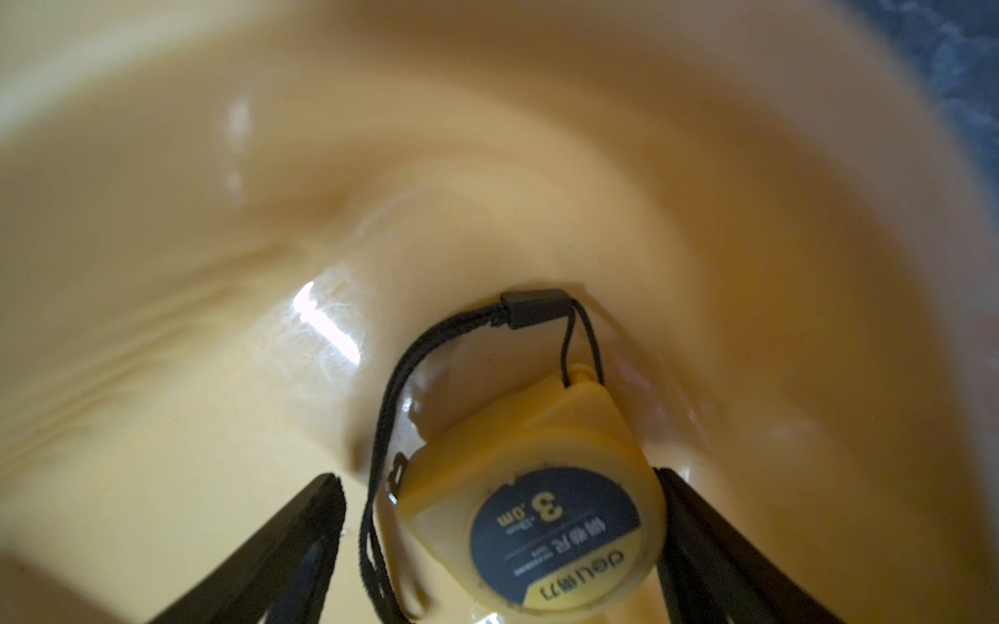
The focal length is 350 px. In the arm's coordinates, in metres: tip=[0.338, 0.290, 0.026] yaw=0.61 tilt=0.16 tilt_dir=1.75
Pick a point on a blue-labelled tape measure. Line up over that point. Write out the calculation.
Blue-labelled tape measure: pixel (539, 512)
Where the gripper would land: (494, 503)
Gap right in the image ≈ 0.009 m
Gap up in the image ≈ 0.011 m (measured parallel to the ground, though from here the point appears below the landing spot)
Image right, in the arm's axes = (cos(yaw), sin(yaw)) = (cos(0.61), sin(0.61)) = (0.820, 0.573)
Image up, in the arm's axes = (-sin(yaw), cos(yaw)) = (-0.573, 0.820)
Move = gap right · image right + gap up · image up = 0.009 · (0.820, 0.573) + 0.011 · (-0.573, 0.820) = (0.001, 0.014) m
New position = tip + move = (0.338, 0.290) + (0.001, 0.014) = (0.339, 0.304) m
Distance to move = √(0.001² + 0.014²) = 0.014 m
Lined up already (within 0.02 m)? 0.014 < 0.02, so yes
